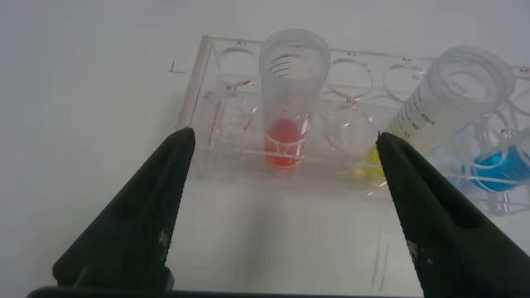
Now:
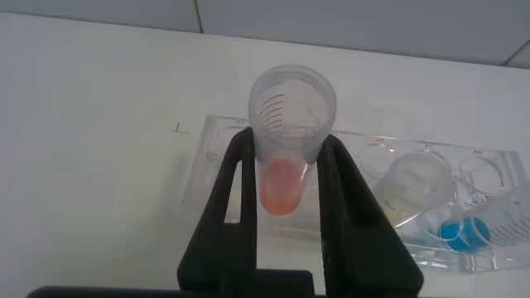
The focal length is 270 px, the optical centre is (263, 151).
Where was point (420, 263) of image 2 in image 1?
hidden
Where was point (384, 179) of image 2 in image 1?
[421, 88]
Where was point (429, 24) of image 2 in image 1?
out of view
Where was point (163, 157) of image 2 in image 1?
[158, 101]
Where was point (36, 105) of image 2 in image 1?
[15, 49]
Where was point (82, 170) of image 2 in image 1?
[69, 117]
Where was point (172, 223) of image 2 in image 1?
hidden
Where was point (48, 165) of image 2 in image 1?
[32, 112]
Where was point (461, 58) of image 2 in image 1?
out of view
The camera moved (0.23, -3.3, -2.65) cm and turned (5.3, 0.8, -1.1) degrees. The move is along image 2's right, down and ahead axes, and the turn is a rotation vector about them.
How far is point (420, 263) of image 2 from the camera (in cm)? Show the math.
In image 1: hidden, so can't triangulate
Estimated depth ≈ 23.3 cm
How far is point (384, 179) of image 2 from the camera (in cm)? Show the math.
In image 1: (421, 88)
Lens distortion: small
Corrected for the turn = (421, 88) rotated by (-5.3, -0.8, 1.1) degrees = (414, 117)
Disparity in y = 117 - 179 = -62 px
Pixels from centre = 117 - 151 = -34 px
Depth = (focal length · move down - pixels from centre · move ahead) / disparity = (270 · (-3.3) - (-34) · (-2.65)) / (-62) = (-891 - 90.1) / (-62) = -981.1 / (-62) = 15.8 cm
